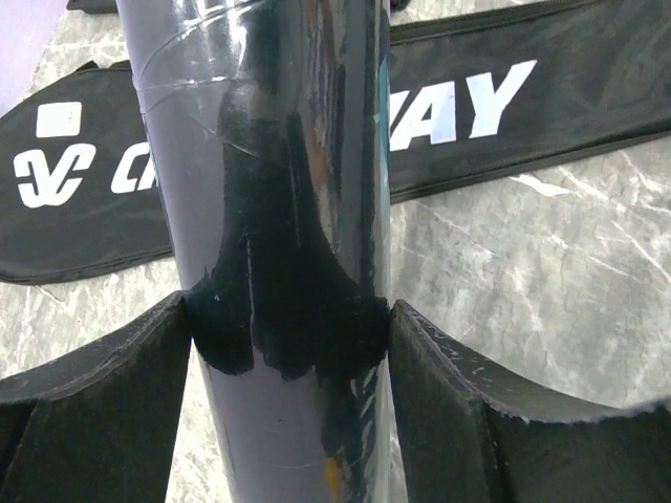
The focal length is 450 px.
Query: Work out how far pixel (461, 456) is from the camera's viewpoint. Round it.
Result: It's about 8 cm away.
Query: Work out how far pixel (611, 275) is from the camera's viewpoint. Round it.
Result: It's about 27 cm away.
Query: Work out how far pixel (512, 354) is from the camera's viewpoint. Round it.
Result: It's about 28 cm away.
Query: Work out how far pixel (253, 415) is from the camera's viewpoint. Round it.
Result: It's about 13 cm away.
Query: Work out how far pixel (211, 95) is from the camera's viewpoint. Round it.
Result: It's about 10 cm away.
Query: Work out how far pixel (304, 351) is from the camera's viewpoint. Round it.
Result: It's about 12 cm away.
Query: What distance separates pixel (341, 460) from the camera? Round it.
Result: Looks like 14 cm.
